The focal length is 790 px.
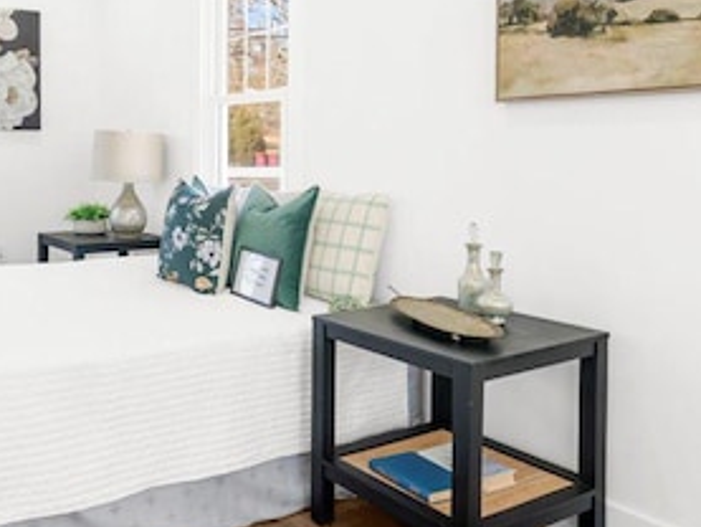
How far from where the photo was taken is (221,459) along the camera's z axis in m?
2.38

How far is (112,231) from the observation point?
14.4 feet

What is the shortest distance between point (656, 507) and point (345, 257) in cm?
118

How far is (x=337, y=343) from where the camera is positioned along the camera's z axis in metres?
2.68

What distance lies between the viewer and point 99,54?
504cm

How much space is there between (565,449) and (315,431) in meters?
0.75

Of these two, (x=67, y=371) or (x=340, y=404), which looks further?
(x=340, y=404)

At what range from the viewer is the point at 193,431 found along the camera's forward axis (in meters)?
2.31

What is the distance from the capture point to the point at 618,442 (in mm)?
2502

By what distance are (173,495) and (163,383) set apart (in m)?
0.33

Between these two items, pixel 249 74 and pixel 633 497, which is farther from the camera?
pixel 249 74

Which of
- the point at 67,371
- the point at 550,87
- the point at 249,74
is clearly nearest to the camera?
the point at 67,371

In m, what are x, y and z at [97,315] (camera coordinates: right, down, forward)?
(-0.85, 0.18, 2.56)

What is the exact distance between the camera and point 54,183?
5.01m

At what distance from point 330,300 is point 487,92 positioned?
92 cm

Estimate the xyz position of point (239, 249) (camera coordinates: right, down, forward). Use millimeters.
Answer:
(-441, -56, 3053)

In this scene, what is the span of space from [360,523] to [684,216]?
4.25ft

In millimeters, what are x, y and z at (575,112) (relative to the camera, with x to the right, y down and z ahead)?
(640, -453, 2458)

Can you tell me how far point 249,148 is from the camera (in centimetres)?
391

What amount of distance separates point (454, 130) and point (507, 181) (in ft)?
0.88

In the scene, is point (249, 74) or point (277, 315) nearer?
point (277, 315)

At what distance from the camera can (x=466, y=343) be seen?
2235 mm

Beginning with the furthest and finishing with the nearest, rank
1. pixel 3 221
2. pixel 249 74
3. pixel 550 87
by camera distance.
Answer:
pixel 3 221 → pixel 249 74 → pixel 550 87
